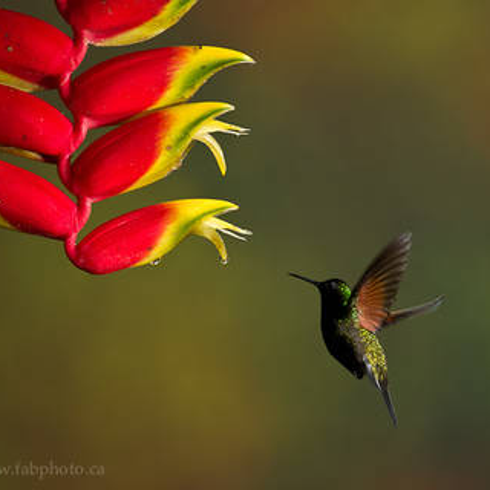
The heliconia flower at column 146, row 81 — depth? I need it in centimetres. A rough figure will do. The camera is 55 cm from the heliconia flower at column 146, row 81.
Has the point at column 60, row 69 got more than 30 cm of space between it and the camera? yes
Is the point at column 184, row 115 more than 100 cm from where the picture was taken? no
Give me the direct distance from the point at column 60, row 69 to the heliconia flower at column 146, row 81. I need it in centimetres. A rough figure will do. Around 4 cm.
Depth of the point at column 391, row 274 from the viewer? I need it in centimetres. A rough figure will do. Around 67 cm.
